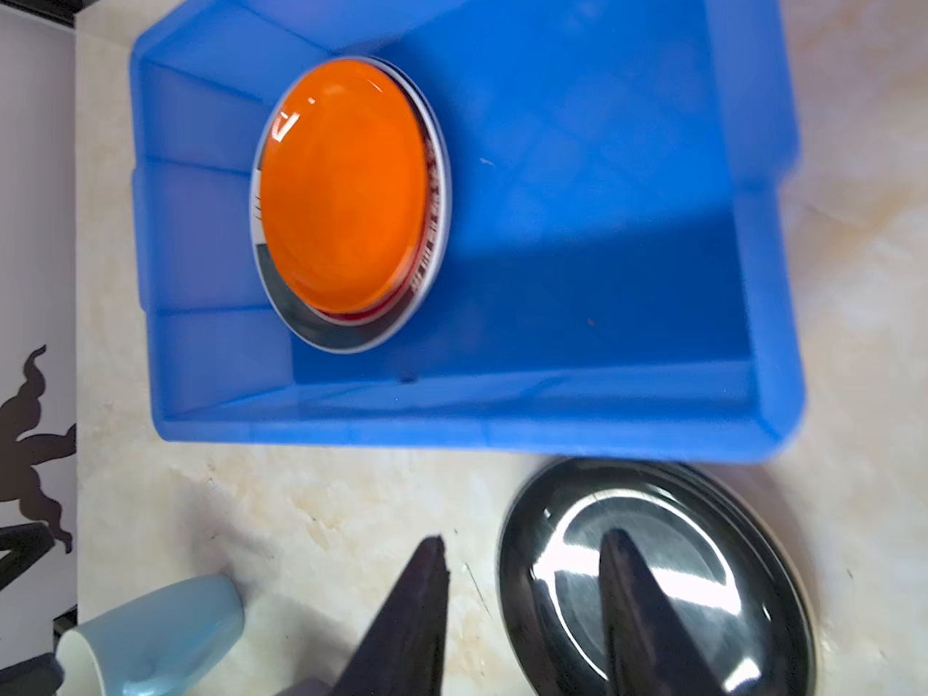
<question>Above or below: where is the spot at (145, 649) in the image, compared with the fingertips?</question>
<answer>Below.</answer>
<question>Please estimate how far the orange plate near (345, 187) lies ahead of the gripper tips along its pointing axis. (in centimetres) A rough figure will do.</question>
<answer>About 26 centimetres.</answer>
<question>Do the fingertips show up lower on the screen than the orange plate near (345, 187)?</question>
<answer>Yes.</answer>
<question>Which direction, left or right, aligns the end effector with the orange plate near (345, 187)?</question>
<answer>Left.</answer>
